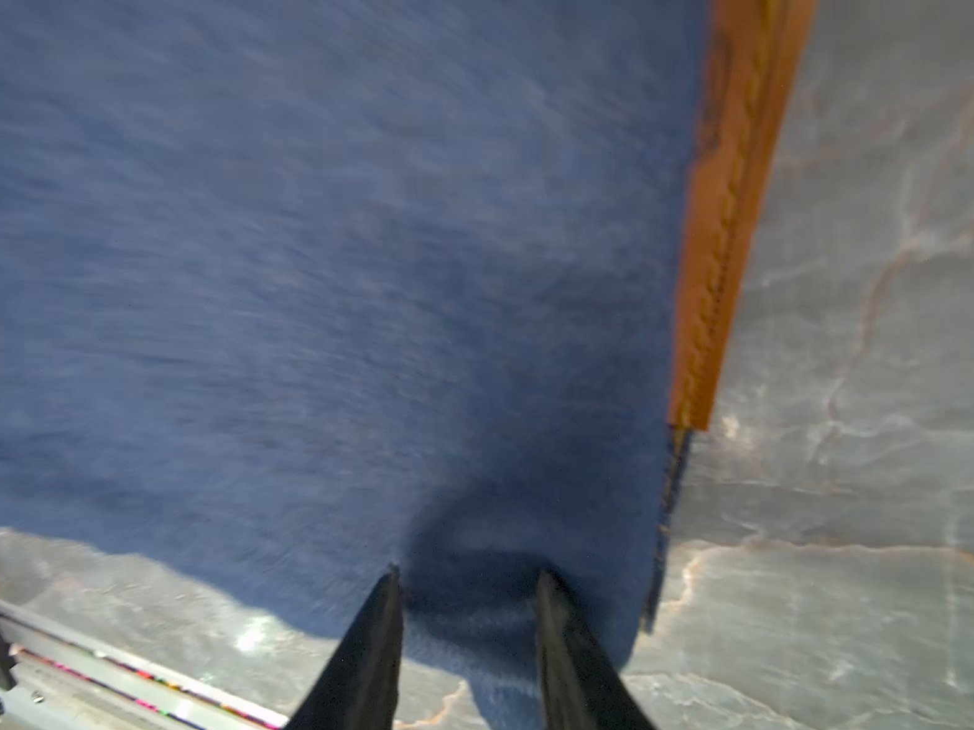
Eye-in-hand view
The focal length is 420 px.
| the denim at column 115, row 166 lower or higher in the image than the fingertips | higher |
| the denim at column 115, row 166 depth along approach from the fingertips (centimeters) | 2.6 |
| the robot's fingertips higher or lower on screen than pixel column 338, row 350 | lower |
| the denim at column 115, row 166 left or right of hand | left |
